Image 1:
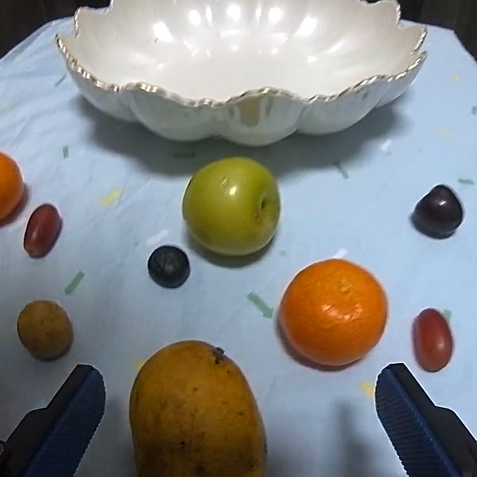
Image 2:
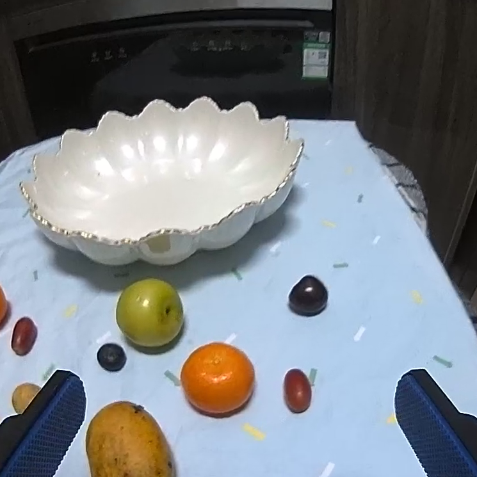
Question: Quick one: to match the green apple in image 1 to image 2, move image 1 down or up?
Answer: Down.

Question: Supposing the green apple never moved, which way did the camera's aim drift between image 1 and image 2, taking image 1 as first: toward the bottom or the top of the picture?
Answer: The top.

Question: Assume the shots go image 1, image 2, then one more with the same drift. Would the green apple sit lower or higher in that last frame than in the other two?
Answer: Lower.

